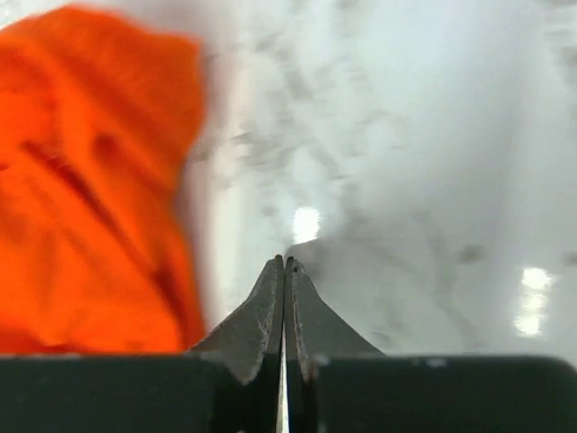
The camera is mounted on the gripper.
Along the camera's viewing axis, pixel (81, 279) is 16.6 centimetres out.
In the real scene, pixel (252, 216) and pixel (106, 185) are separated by 4.8 centimetres, point to point.
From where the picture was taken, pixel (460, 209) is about 13.1 centimetres away.
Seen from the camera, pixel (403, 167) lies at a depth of 13.5 centimetres.
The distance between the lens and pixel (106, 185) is 14.9 centimetres.
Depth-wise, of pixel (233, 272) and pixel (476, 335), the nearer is pixel (476, 335).
